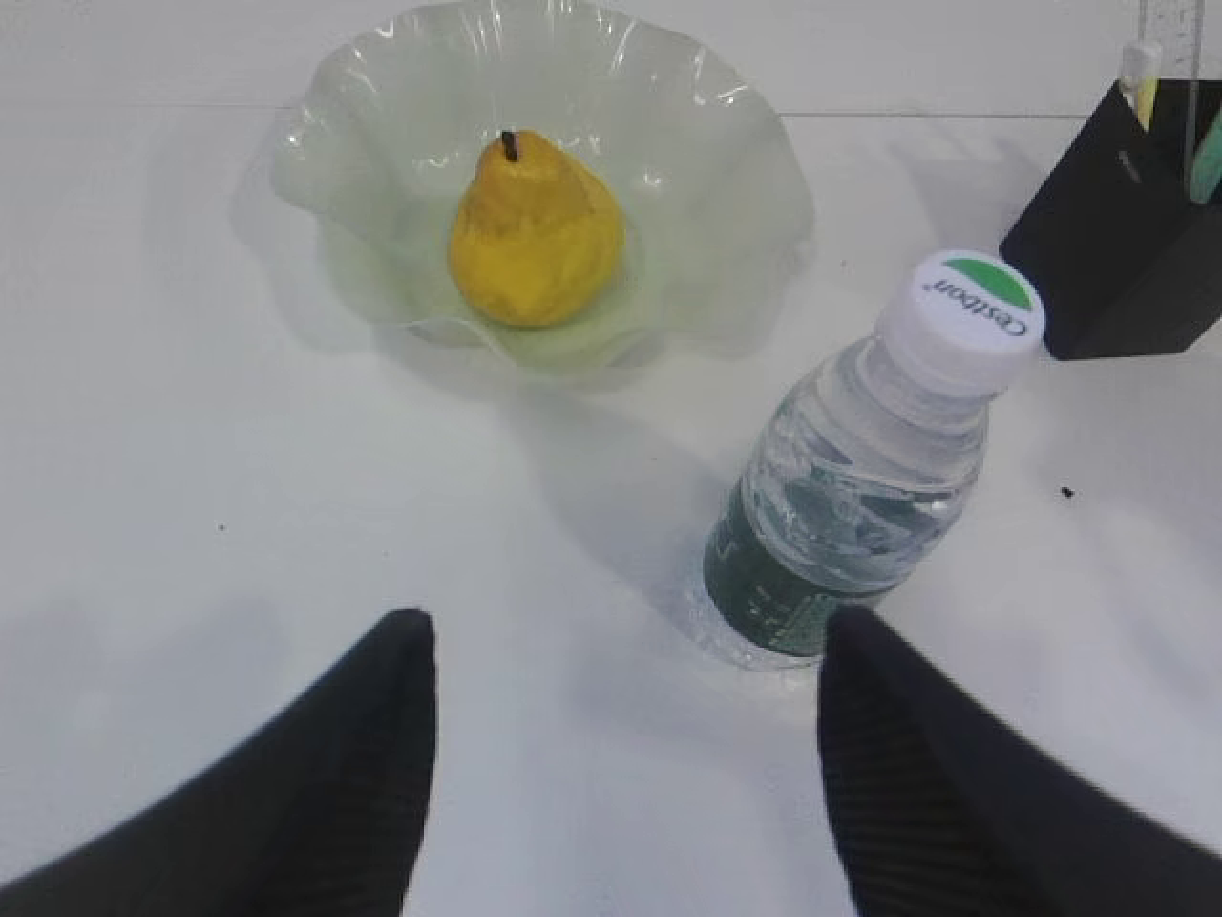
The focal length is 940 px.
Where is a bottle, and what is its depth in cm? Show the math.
Position in the image: (863, 467)
Edge pixels: (794, 386), (957, 516)
Size in pixels = √((957 - 794)² + (516 - 386)²) = 208 px
Actual size ≈ 5.6 cm
Depth = focal length · actual size / size in pixels = 940 · 5.6 / 208 = 25.3 cm
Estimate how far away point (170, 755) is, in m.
0.300
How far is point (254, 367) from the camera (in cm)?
38.1
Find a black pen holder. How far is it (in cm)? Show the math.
Position in the image: (1117, 253)
Edge pixels: (1103, 100), (1118, 355)
Size in pixels = √((1118 - 1103)² + (355 - 100)²) = 255 px
Actual size ≈ 11.5 cm
Depth = focal length · actual size / size in pixels = 940 · 11.5 / 255 = 42.4 cm
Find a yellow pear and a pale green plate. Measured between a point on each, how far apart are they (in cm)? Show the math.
Yellow pear: at (537, 237), depth ≈ 36.0 cm
Pale green plate: at (388, 132), depth ≈ 42.3 cm
Gap in the image plane ≈ 9.3 cm
Depth gap = 42.3 - 36.0 = 6.3 cm
Straight-line distance = √(gap in the image plane² + depth gap²) = √(9.3² + 6.3²) = 11.2 cm
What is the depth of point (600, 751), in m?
0.318
